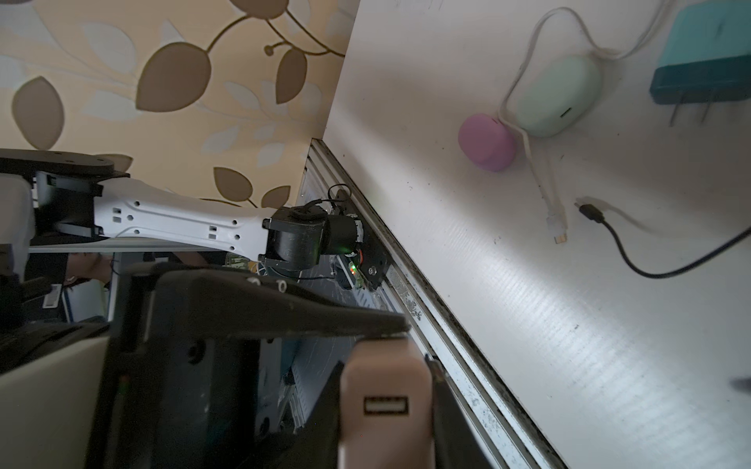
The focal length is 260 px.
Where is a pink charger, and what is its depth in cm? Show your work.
Position in the image: (486, 139)
Opposite edges: (461, 126), (512, 160)
Size in pixels = √((512 - 461)² + (160 - 126)²) = 61 px
True size ≈ 5.8 cm
Depth = focal length · true size / size in pixels = 260 · 5.8 / 61 = 24.7 cm
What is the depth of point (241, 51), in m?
0.490
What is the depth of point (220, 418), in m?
0.106
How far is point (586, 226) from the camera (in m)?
0.203
